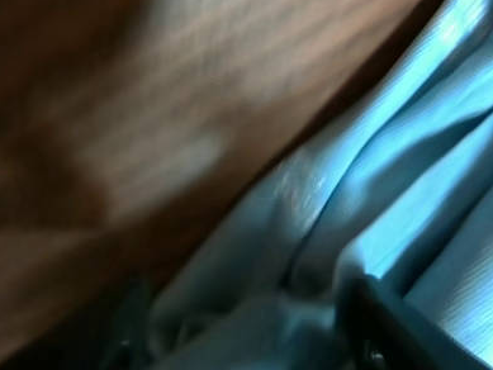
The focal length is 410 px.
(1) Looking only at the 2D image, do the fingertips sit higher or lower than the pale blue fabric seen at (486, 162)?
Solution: The fingertips are lower in the 2D image.
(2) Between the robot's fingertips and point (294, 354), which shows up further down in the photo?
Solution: Point (294, 354) is further down in the photo.
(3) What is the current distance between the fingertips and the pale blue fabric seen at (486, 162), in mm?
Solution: Straight-line range from the fingertips to the pale blue fabric: 64 mm.
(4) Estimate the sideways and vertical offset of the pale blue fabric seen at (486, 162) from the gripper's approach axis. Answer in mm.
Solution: The sideways and vertical offset from the gripper's axis to the pale blue fabric seen at (486, 162) is 57 mm right and 25 mm up.
